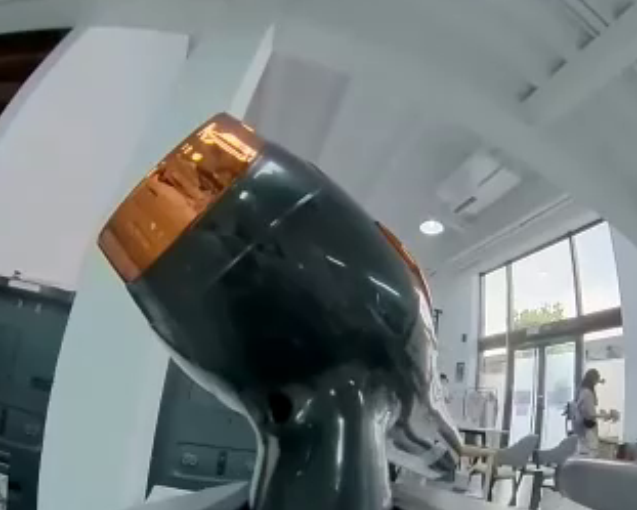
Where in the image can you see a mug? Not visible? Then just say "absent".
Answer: absent
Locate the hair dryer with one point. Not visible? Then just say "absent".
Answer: <281, 320>
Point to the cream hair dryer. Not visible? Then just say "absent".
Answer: absent
